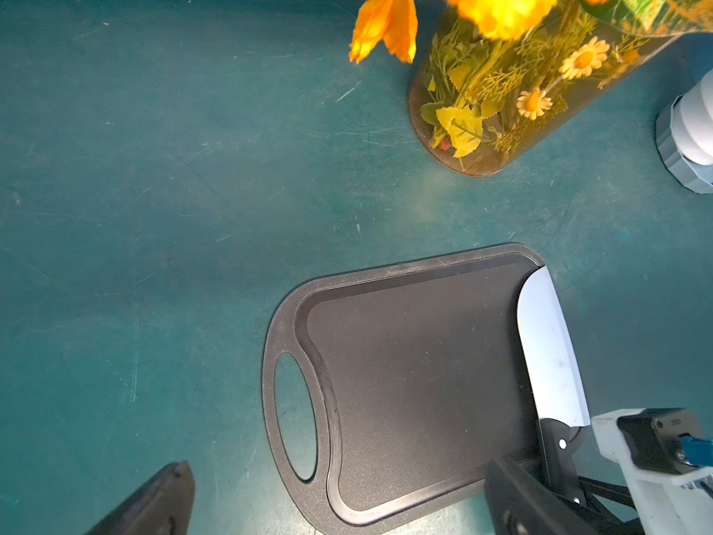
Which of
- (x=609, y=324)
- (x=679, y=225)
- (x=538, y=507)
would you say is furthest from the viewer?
(x=679, y=225)

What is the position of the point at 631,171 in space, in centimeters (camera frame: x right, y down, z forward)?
(34.0, -11.1, 40.2)

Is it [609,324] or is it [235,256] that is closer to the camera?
[235,256]

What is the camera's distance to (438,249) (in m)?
0.310

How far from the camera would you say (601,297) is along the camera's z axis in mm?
350

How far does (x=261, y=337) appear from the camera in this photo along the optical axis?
0.818 feet

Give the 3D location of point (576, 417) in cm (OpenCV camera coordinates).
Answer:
(21.8, 14.0, 30.9)

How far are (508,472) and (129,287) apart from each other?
0.268m

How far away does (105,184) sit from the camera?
24.3 centimetres

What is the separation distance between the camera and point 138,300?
231 mm

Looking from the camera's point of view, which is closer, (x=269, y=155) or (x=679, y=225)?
(x=269, y=155)

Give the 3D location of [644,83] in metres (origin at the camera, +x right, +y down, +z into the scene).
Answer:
(0.386, -0.231, 0.441)

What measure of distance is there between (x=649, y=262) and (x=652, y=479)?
0.919 ft

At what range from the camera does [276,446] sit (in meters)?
0.235

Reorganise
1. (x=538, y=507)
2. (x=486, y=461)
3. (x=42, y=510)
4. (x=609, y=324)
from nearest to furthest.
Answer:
1. (x=538, y=507)
2. (x=42, y=510)
3. (x=486, y=461)
4. (x=609, y=324)

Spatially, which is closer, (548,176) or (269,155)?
(269,155)

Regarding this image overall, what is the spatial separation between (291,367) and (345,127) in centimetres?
22.3

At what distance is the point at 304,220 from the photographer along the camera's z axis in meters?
0.280

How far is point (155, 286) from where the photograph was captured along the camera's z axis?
236 mm

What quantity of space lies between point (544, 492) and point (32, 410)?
11.97 inches

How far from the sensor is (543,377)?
1.008 feet

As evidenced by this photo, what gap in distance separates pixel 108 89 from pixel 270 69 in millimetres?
142

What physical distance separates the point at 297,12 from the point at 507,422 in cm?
43.7
